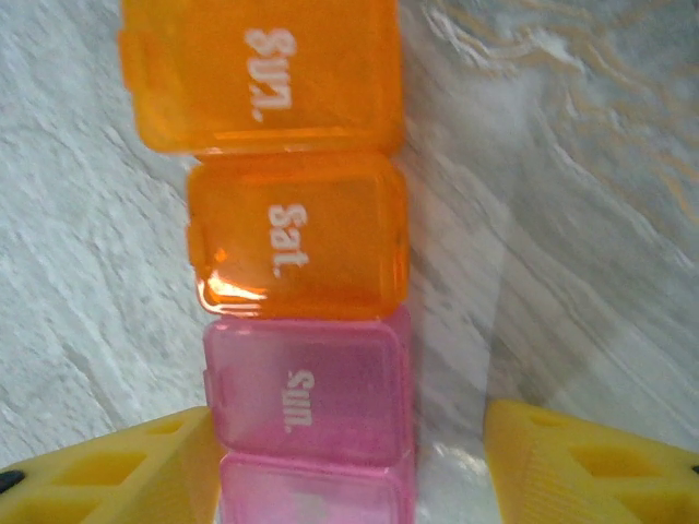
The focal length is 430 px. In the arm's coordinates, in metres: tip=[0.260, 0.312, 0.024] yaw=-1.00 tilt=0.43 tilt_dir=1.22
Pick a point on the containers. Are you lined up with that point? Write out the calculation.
Containers: at (301, 311)
Spot straight below the gripper: (355, 423)
Error right in the picture: about -0.005 m
Error up in the picture: about 0.028 m
Picture right, in the arm's axes = (cos(yaw), sin(yaw)) = (cos(-1.00), sin(-1.00)) = (0.540, -0.841)
Picture up, in the arm's axes = (-sin(yaw), cos(yaw)) = (0.841, 0.540)
Move = error right * picture right + error up * picture up = -0.005 * (0.540, -0.841) + 0.028 * (0.841, 0.540) = (0.021, 0.019) m
New position = tip + move = (0.260, 0.312) + (0.021, 0.019) = (0.281, 0.331) m
Length of the move = sqrt(0.021^2 + 0.019^2) = 0.028 m
Lined up (within 0.02 m)? 0.028 >= 0.02, so no
